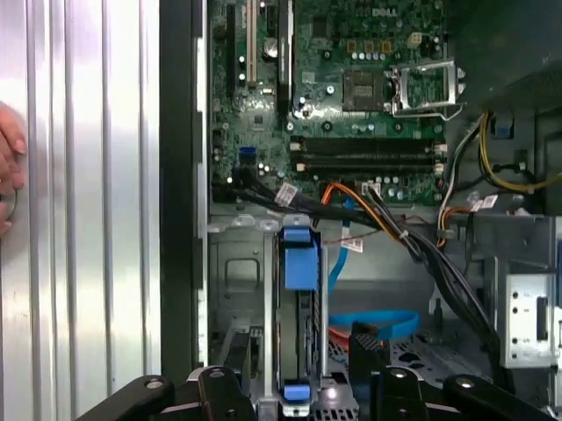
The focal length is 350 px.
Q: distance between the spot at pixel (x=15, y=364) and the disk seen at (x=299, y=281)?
35.5 cm
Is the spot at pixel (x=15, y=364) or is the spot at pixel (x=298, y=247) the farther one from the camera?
the spot at pixel (x=15, y=364)
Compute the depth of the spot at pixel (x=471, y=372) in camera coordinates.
29.2 cm
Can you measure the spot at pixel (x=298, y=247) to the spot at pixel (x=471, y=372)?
20.0 cm
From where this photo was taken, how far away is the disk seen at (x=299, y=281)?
22.2 cm
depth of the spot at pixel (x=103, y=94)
37.5 cm
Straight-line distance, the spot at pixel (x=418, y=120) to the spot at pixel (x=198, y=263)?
28.0 cm
